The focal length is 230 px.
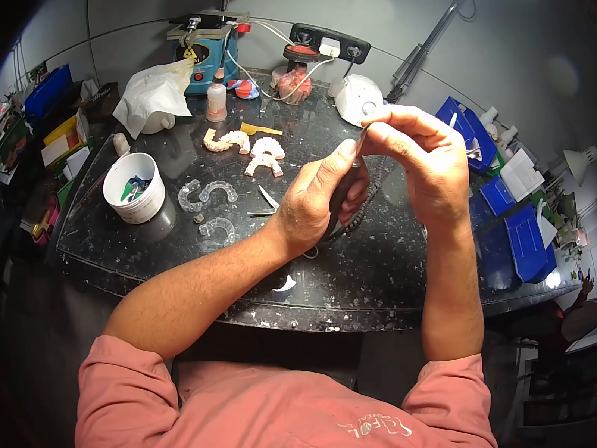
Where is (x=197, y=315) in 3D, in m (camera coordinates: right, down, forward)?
(-0.107, 0.094, 0.210)

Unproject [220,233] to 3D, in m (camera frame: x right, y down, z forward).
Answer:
(-0.113, 0.013, 0.320)

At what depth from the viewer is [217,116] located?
40.0cm

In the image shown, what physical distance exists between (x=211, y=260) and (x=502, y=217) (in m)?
0.764

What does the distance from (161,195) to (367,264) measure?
1.112 feet

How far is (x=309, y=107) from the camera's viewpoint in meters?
0.491

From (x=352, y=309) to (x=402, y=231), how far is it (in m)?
0.176

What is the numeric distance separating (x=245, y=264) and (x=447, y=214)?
0.629ft

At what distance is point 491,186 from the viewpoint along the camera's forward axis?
0.484 metres

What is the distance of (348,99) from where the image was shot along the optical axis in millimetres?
458

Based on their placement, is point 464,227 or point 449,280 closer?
point 464,227

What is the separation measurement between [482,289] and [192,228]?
0.584 m

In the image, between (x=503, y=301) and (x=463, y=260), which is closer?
(x=463, y=260)

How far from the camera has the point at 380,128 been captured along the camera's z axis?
0.160 m

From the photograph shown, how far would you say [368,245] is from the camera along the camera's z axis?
362 mm

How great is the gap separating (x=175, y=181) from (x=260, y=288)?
22.4 centimetres

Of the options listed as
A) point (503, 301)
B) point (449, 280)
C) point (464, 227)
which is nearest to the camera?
point (464, 227)

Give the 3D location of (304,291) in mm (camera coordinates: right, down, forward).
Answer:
(8, 93, 311)

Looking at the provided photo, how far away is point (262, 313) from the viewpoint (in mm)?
285

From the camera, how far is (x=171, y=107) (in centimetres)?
30.9

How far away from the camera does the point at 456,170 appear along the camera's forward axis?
153 millimetres

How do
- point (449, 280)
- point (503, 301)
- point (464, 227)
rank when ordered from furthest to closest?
point (503, 301) → point (449, 280) → point (464, 227)
